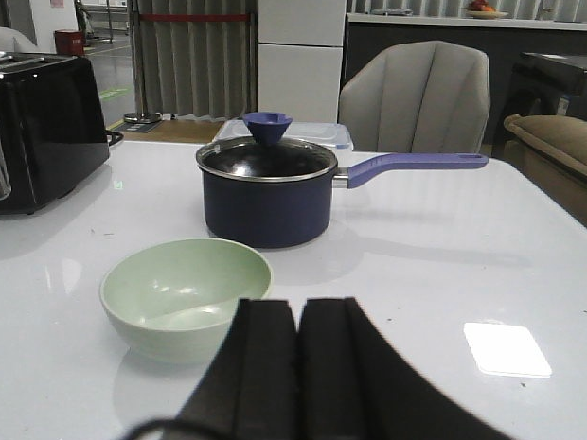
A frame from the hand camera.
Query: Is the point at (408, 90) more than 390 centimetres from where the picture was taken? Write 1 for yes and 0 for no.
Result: 0
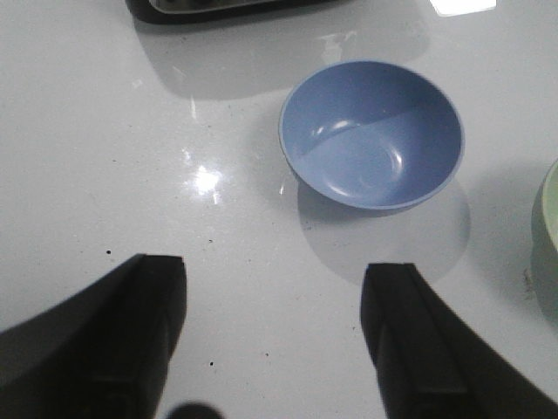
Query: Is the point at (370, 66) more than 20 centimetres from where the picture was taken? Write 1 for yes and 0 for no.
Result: 1
